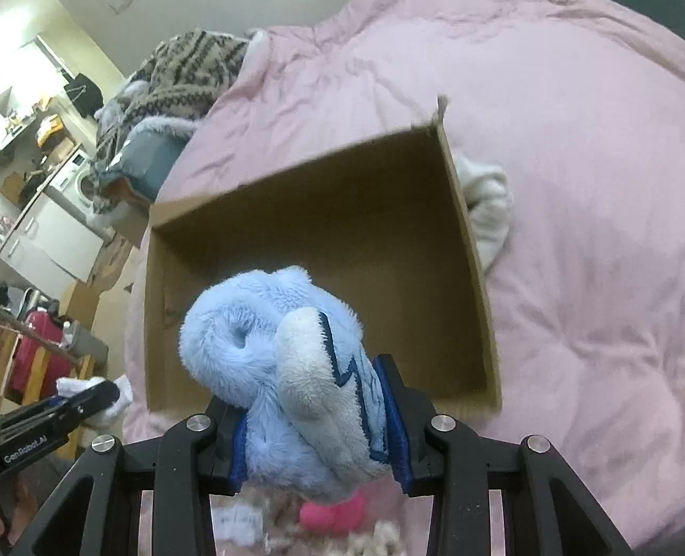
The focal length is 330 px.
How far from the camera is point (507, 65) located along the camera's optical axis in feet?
1.598

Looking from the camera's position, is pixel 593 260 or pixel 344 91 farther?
pixel 344 91

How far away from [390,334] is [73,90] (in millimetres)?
3535

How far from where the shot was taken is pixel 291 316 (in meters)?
0.084

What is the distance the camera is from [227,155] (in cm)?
61.3

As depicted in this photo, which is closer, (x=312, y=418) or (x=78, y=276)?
(x=312, y=418)

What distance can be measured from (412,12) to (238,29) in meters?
0.865

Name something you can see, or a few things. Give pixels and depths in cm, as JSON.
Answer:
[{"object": "pink toy", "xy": [333, 517], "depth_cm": 19.0}, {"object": "fluffy blue sock", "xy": [283, 369], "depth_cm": 7.7}]

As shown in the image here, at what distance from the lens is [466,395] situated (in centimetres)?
22.3

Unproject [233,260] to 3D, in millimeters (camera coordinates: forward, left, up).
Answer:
(359, 125, 20)

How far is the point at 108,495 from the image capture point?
4.4 cm

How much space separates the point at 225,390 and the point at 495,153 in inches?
15.81

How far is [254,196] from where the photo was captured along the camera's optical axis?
259 millimetres

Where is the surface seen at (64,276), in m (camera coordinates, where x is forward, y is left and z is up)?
(1.855, 2.175, 0.020)

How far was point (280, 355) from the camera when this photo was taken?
8.0cm

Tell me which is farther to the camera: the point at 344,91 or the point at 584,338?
the point at 344,91

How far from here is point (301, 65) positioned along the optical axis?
2.955 ft

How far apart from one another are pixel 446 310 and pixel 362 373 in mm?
193
